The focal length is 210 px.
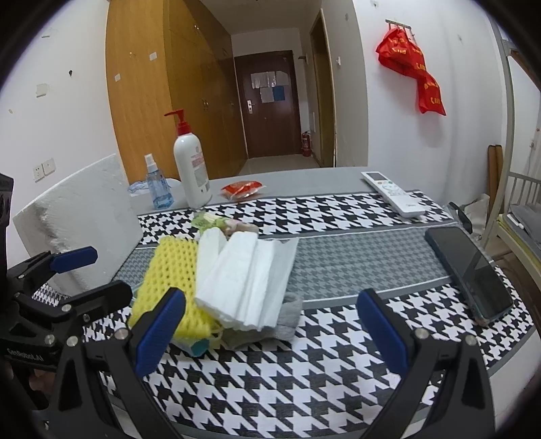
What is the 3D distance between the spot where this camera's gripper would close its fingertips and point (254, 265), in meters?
0.056

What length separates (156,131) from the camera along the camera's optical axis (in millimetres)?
1214

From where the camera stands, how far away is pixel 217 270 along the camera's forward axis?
0.155m

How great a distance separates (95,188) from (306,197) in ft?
1.163

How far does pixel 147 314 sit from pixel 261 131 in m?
3.870

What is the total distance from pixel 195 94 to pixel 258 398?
199.5 cm

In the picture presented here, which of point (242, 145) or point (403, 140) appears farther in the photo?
point (242, 145)

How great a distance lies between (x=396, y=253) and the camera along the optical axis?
222 mm

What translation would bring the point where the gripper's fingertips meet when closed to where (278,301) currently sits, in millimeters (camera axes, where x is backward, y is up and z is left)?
(-21, -18, -5)

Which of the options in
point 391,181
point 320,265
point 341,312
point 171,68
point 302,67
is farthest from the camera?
point 302,67

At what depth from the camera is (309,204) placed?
0.351m

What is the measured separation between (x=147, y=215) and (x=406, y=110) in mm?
1469

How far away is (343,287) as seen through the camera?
0.640 ft

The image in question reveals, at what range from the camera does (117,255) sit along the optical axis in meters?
0.253

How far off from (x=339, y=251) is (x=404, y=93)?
52.65 inches

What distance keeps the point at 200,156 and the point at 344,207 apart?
0.284 m

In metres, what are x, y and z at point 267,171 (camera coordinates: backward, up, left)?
(-2.976, 0.872, 0.040)

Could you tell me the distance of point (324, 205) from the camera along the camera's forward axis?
34.2 cm

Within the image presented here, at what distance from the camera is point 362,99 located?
1.041 meters

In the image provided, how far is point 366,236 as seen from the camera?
25.7 centimetres

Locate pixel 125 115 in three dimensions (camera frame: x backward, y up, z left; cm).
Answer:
(-111.5, 87.9, 111.2)

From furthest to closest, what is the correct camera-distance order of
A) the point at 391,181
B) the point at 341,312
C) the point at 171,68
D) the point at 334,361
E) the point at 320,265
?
the point at 171,68 → the point at 391,181 → the point at 320,265 → the point at 341,312 → the point at 334,361

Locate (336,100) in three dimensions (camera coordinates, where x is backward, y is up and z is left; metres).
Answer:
(-1.578, 1.201, -0.606)

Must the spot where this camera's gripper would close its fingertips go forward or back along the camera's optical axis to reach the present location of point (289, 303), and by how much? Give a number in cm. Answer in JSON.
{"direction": "forward", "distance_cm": 2.2}

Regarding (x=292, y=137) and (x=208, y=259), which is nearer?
(x=208, y=259)

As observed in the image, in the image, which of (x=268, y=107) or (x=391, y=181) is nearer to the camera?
(x=391, y=181)

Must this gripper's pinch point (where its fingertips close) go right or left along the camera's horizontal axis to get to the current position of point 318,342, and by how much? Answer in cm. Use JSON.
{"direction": "right", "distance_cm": 3.8}
